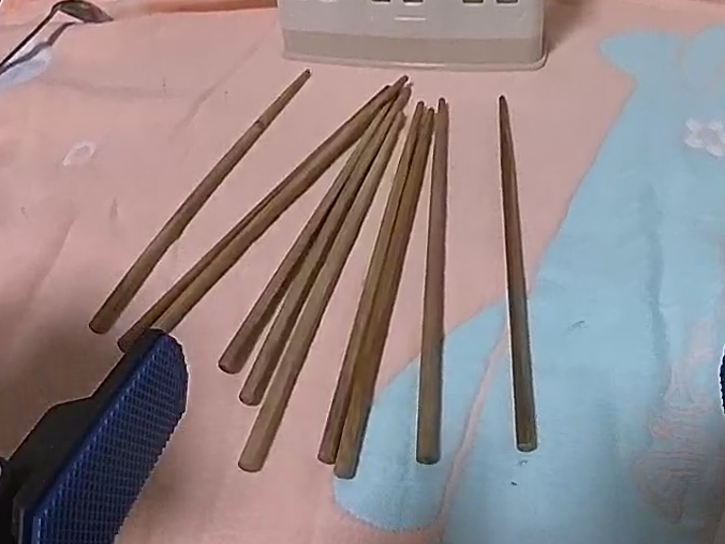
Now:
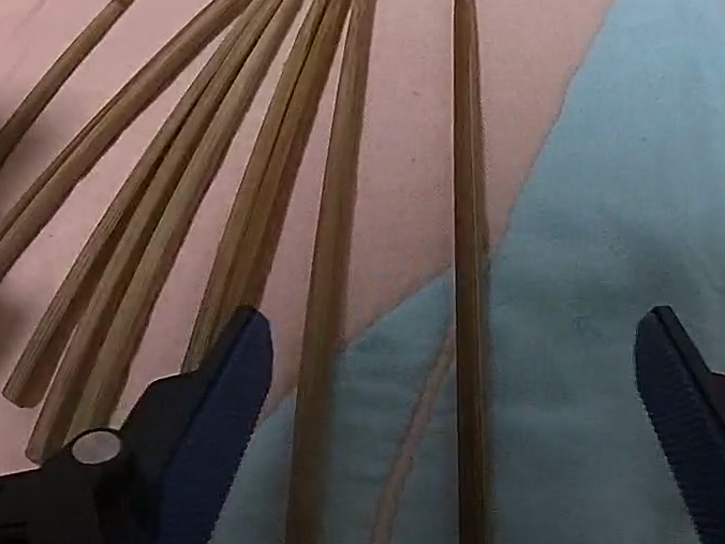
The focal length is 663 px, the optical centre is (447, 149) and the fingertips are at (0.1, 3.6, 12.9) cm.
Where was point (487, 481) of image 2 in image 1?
[531, 398]
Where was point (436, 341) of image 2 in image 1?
[495, 334]
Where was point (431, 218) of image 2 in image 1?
[491, 269]
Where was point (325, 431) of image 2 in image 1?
[438, 376]
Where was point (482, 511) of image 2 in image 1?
[527, 414]
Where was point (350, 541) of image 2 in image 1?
[454, 431]
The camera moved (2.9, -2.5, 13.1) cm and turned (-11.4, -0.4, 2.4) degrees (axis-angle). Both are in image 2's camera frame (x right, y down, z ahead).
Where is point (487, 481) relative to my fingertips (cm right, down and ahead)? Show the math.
In image 1: (531, 398)
Lens distortion: large, but it mostly cancels out here
With the camera's turn undone = (531, 398) rotated by (11.4, 0.4, -2.4) degrees = (538, 253)
Shift in y = 253 - 481 = -228 px
Pixels from centre = 253 - 149 = 104 px
Depth = (focal length * move down - pixels from centre * move ahead) / shift = (663 * (-2.5) - 104 * 13.1) / (-228) = (-1657.5 - 1362.4) / (-228) = -3019.9 / (-228) = 13.2 cm
Right of the camera: about 0.9 cm
Down from the camera: about 7.3 cm
Offset = (right, down, depth) - fingertips = (0.9, 7.3, 13.2) - (0.1, 3.6, 12.9) = (0.8, 3.7, 0.3) cm
Between the fingers? no
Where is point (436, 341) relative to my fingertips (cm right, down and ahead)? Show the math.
In image 1: (495, 334)
Lens distortion: small
With the camera's turn undone = (495, 334) rotated by (11.4, 0.4, -2.4) degrees = (503, 196)
Shift in y = 196 - 341 = -145 px
Pixels from centre = 196 - 149 = 47 px
Depth = (focal length * move down - pixels from centre * move ahead) / shift = (663 * (-2.5) - 47 * 13.1) / (-145) = (-1657.5 - 615.7) / (-145) = -2273.2 / (-145) = 15.7 cm
Right of the camera: about -0.3 cm
Down from the camera: about 4.7 cm
Offset = (right, down, depth) - fingertips = (-0.3, 4.7, 15.7) - (0.1, 3.6, 12.9) = (-0.4, 1.1, 2.8) cm
Between the fingers? no
